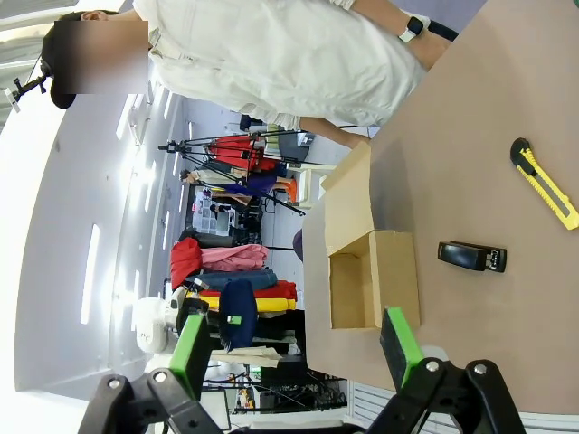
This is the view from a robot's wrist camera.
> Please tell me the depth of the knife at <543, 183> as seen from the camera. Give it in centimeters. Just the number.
31
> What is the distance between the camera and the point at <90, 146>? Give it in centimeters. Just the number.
287
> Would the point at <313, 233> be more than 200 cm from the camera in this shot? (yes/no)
No
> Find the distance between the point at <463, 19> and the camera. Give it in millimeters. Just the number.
1320
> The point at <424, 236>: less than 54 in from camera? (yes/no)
Yes
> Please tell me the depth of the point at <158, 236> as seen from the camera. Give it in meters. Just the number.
5.49
